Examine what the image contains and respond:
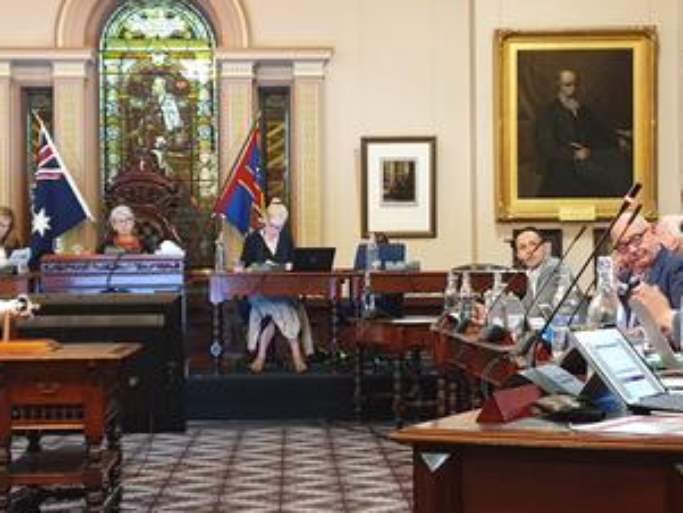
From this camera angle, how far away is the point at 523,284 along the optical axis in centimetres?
991

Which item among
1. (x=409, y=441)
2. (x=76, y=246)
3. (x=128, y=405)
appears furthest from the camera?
(x=76, y=246)

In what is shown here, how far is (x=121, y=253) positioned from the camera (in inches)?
442

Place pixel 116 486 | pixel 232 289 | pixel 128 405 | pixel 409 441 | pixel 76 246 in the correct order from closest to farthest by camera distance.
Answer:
1. pixel 409 441
2. pixel 116 486
3. pixel 128 405
4. pixel 232 289
5. pixel 76 246

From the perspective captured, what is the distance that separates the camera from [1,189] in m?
13.4

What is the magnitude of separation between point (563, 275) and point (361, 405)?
502cm

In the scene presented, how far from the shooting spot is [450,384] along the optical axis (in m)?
7.80

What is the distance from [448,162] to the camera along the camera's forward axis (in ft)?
45.5

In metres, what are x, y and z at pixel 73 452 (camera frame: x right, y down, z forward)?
(-1.29, 0.94, 6.13)

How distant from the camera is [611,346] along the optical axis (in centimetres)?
285

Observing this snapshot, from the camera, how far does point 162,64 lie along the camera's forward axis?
1401 cm

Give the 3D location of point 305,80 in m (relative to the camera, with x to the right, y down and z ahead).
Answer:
(-0.39, -1.88, 13.75)

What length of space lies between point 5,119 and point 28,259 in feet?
7.49

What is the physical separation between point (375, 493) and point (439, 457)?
14.8 feet

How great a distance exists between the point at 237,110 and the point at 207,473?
673 centimetres

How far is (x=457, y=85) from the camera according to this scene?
13.9m

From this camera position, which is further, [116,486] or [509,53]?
[509,53]

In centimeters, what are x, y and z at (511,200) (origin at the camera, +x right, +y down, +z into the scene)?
(176, -58, 1359)

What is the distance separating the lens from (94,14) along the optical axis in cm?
1369

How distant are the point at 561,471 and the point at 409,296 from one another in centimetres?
999

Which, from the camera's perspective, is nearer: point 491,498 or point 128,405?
point 491,498

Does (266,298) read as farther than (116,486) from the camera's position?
Yes

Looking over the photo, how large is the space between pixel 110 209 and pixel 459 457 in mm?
11545
